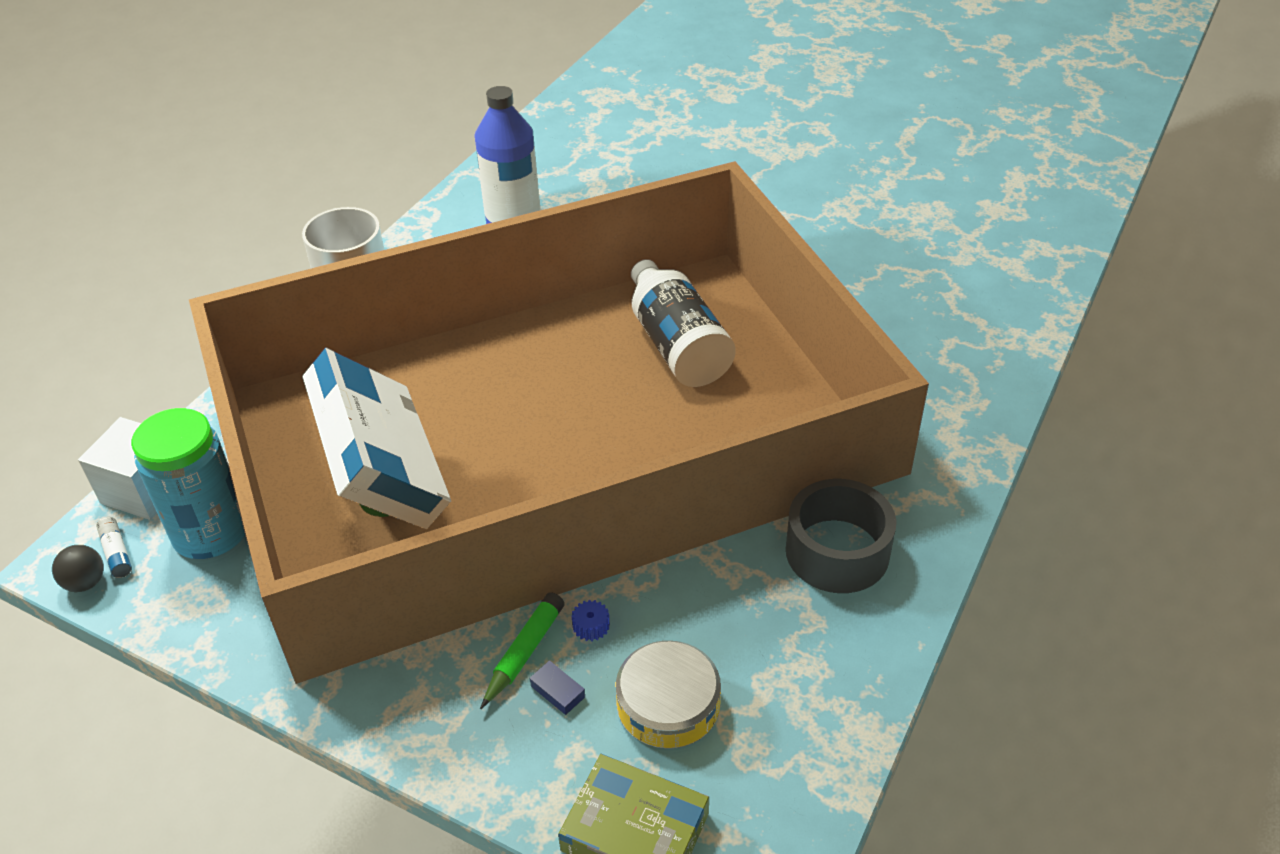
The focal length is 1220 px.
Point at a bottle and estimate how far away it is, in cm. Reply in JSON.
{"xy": [681, 325], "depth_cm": 124.3}
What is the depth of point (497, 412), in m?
1.253
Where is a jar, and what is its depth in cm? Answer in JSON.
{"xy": [189, 482], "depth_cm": 105.2}
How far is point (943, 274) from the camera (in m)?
1.404
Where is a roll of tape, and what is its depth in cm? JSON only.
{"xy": [847, 509], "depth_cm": 113.0}
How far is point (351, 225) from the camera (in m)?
1.375
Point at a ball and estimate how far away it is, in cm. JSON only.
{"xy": [77, 568], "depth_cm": 107.5}
